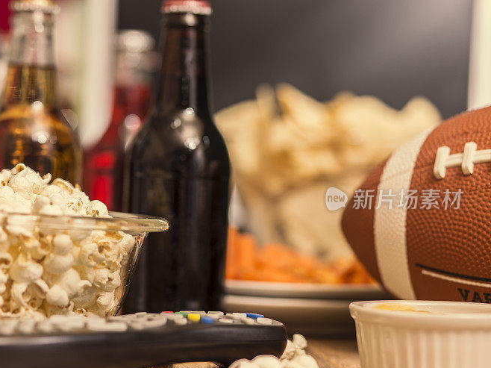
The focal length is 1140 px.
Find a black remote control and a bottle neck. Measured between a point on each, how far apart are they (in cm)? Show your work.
Black remote control: pixel (96, 347), depth ≈ 51.9 cm
Bottle neck: pixel (183, 64), depth ≈ 70.6 cm
Gap across the image ≈ 15.5 cm
Depth gap = 70.6 − 51.9 = 18.7 cm
Distance = √(gap across the image² + depth gap²) = √(15.5² + 18.7²) = 24.3 cm
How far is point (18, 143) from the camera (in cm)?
71.1
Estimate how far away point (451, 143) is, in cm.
64.1
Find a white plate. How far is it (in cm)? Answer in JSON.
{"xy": [306, 290], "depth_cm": 73.1}
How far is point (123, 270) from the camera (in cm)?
58.4
